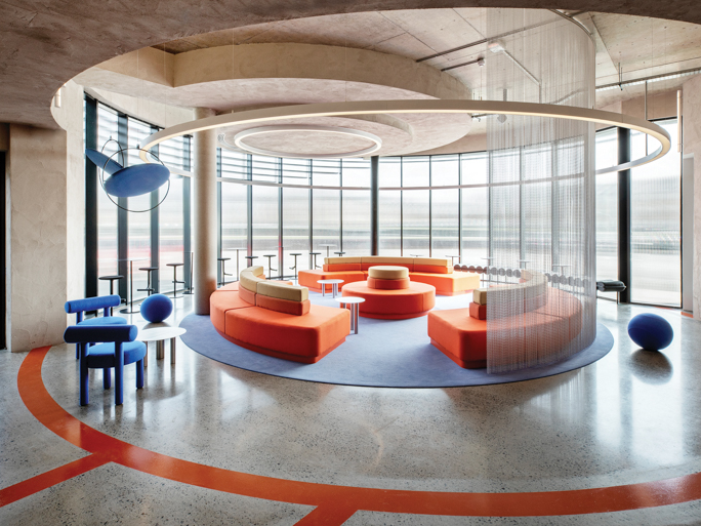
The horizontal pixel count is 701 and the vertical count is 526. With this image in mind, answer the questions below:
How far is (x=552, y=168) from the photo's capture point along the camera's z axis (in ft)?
17.3

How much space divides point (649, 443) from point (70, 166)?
9.35 metres

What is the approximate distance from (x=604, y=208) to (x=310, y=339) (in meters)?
9.88

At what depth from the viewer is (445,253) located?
618 inches

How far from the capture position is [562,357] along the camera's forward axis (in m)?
5.74

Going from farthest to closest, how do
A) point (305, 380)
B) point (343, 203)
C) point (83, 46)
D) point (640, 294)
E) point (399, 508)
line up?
1. point (343, 203)
2. point (640, 294)
3. point (305, 380)
4. point (83, 46)
5. point (399, 508)

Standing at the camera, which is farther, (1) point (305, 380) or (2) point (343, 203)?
(2) point (343, 203)

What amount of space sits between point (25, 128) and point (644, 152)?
44.9ft

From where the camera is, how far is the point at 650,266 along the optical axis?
396 inches

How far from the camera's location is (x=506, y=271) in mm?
5155

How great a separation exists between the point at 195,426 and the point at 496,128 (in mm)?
5037

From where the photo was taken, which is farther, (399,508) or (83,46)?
(83,46)

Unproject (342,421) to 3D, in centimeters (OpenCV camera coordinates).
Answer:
(-7, 161, 395)

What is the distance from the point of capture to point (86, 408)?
14.4 ft

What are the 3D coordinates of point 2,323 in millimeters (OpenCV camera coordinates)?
(-5985, 1043, 6908)

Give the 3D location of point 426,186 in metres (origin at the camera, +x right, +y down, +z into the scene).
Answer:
(2.86, -2.86, 14.38)

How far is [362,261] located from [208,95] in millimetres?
7023

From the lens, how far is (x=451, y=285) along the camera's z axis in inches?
465

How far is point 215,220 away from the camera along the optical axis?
958cm

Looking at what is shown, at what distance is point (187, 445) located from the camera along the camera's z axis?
3548 mm

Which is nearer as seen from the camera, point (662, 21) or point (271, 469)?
point (271, 469)

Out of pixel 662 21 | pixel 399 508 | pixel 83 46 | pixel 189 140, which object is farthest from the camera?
pixel 189 140

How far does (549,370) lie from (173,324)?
23.3ft
